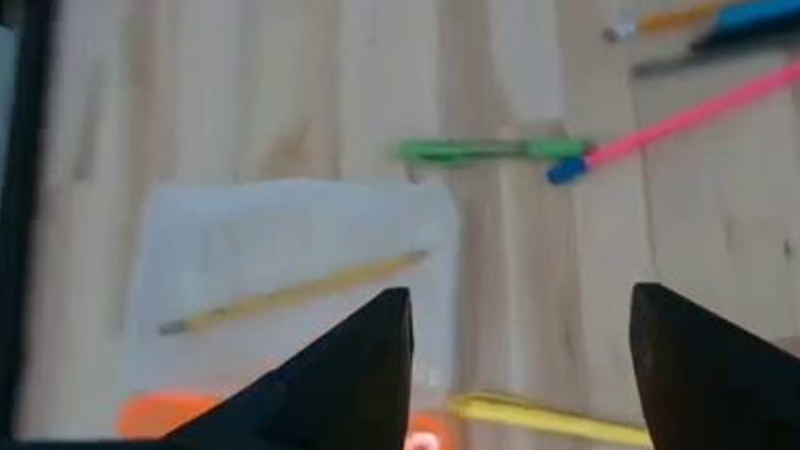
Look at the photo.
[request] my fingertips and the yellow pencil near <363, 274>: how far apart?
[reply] 33.9 cm
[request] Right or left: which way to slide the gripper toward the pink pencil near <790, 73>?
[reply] Right
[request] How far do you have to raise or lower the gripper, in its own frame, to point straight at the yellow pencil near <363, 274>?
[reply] 13.9 cm down
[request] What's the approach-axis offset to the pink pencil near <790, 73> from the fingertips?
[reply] 31.6 cm
